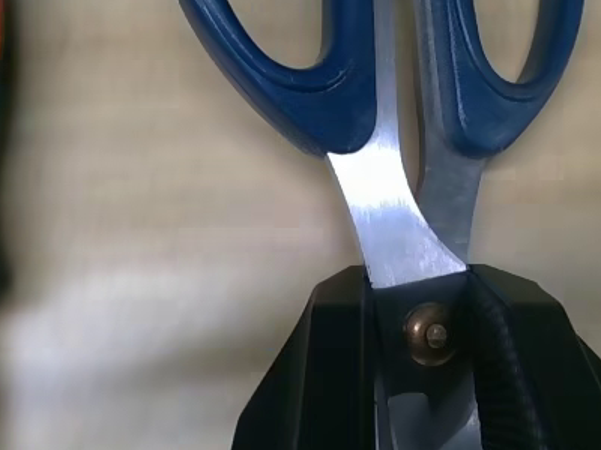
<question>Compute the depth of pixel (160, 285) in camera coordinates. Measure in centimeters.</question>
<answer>10.7 centimeters</answer>
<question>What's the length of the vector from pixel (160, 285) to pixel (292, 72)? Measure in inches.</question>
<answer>1.7 inches</answer>
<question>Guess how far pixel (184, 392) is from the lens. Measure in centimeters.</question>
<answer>10.4 centimeters</answer>
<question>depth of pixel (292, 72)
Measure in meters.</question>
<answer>0.092 meters</answer>
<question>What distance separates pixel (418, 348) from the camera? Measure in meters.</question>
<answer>0.092 meters</answer>
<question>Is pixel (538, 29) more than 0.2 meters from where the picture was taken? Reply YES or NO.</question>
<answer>NO</answer>
